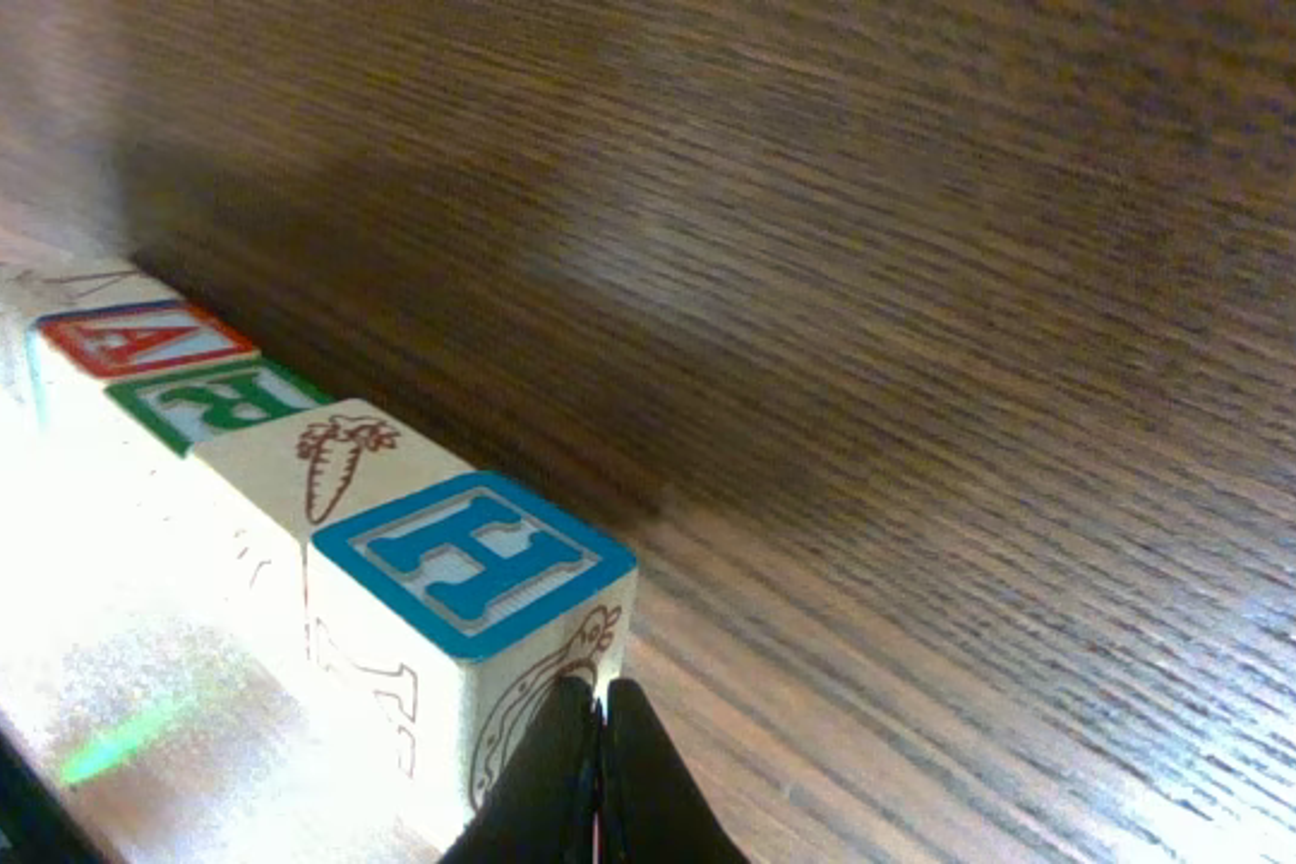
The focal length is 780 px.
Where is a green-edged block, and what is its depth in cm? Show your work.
Position in the image: (200, 404)
Opposite edges: (139, 421), (316, 387)
Span in pixels = √((316 - 139)² + (421 - 387)²) = 180 px
True span ≈ 2.7 cm
Distance from the camera = focal length · true span / span in pixels = 780 · 2.7 / 180 = 11.7 cm
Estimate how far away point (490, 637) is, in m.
0.08
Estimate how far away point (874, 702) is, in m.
0.10
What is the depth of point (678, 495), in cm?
11.2
